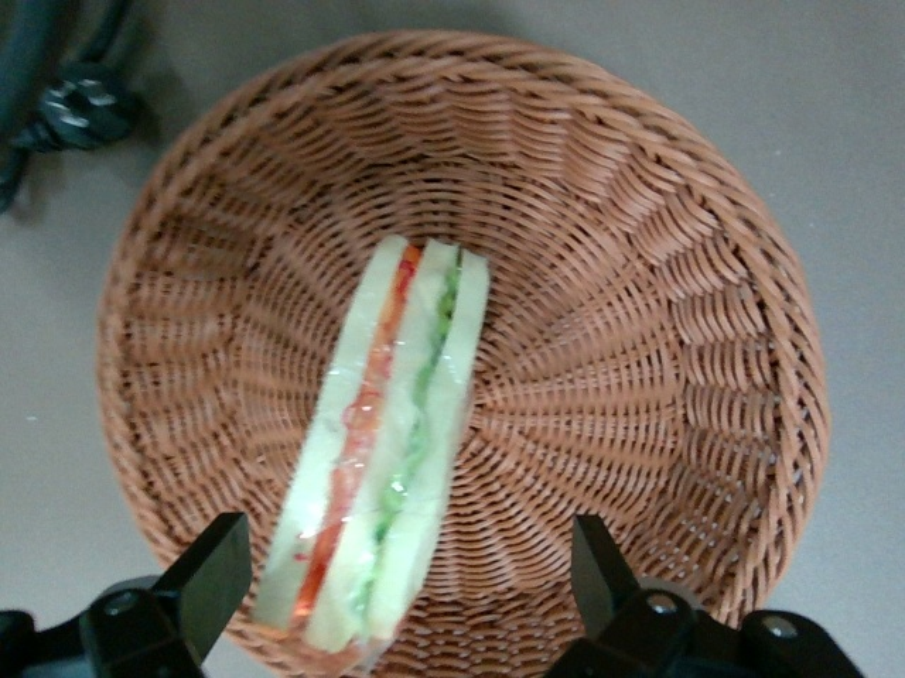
### Compared with the jaws, is the sandwich on the left or the right?
left

### So is the reddish-brown wicker basket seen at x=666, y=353 left of the fingers, or right of them?
right

### Still short of the reddish-brown wicker basket after the jaws advance 12 centimetres straight ahead? Reply YES or NO.
NO

### What vertical offset, in the gripper frame, lies between the sandwich and the gripper's approach axis in cm?
up by 1.5 centimetres

### How far vertically does the reddish-brown wicker basket sit from the gripper's forward line, in the gripper's own frame in cm?
up by 3.7 centimetres

